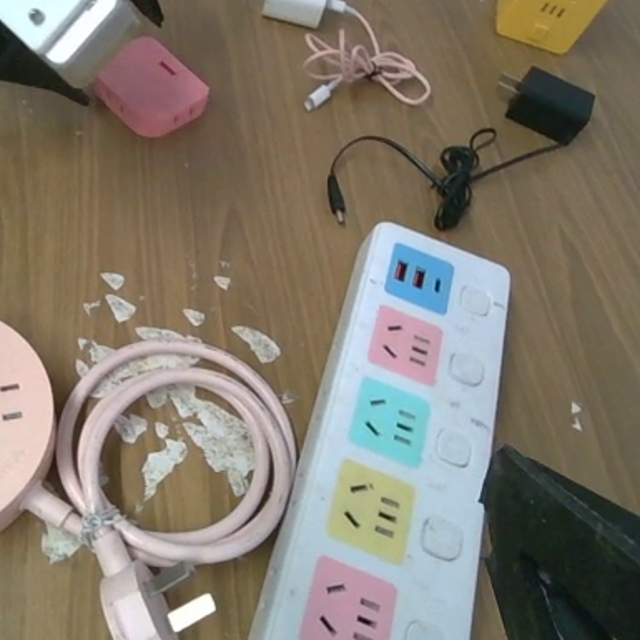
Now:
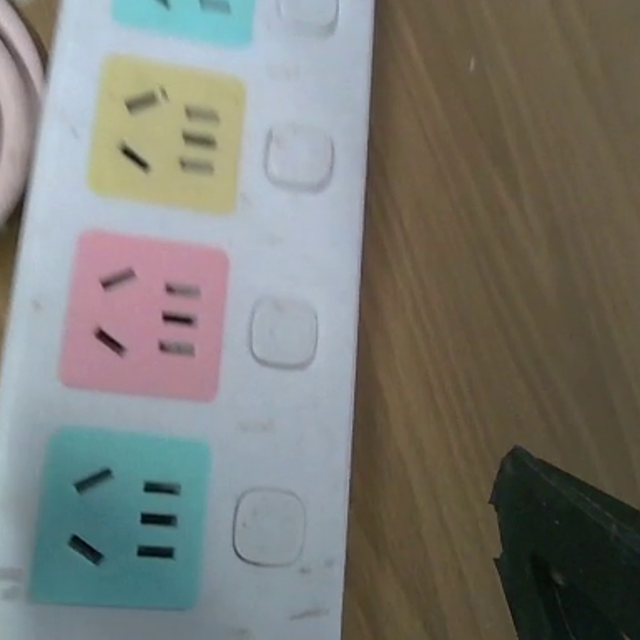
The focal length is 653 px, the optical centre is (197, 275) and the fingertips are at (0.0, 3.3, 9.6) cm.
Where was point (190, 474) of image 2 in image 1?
out of view
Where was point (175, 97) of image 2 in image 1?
[377, 489]
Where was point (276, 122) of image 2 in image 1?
[431, 515]
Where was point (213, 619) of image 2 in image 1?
out of view
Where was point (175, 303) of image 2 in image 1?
[365, 611]
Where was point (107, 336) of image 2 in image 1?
[326, 621]
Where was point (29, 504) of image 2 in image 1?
out of view
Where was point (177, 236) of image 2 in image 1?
[370, 571]
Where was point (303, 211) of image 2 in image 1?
[441, 571]
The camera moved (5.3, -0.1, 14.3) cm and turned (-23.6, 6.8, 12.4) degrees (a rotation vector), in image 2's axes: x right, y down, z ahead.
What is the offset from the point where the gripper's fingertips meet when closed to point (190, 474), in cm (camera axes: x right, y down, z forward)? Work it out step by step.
Match in image 1: out of view, so can't triangulate
Depth ≈ 13.6 cm
Right of the camera = (x - centre x) × depth / focal length = (190 - 197) × 13.6 / 653 = -0.1 cm
Down from the camera = (y - centre y) × depth / focal length = (474 - 275) × 13.6 / 653 = 4.1 cm
Offset = (right, down, depth) - fingertips = (-0.1, 4.1, 13.6) - (0.0, 3.3, 9.6) = (-0.1, 0.8, 4.0) cm
Would the fingertips close on that exact spot? no
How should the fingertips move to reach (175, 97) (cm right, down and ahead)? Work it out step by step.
Match in image 1: (377, 489)
Lens distortion: small
With the camera's turn undone = (377, 489) rotated by (23.6, -6.8, -12.4) degrees = (301, 180)
Shift in x = 301 - 175 = 126 px
Pixels from centre = 301 - 197 = 104 px
Depth = (focal length × move right - pixels from centre × move ahead) / shift = (653 × 5.3 - 104 × 14.3) / 126 = (3460.9 - 1487.2) / 126 = 1973.7 / 126 = 15.7 cm
Right of the camera = (x - centre x) × depth / focal length = (175 - 197) × 15.7 / 653 = -0.5 cm
Down from the camera = (y - centre y) × depth / focal length = (97 - 275) × 15.7 / 653 = -4.3 cm
Offset = (right, down, depth) - fingertips = (-0.5, -4.3, 15.7) - (0.0, 3.3, 9.6) = (-0.5, -7.6, 6.1) cm
Would the fingertips close on that exact spot? no
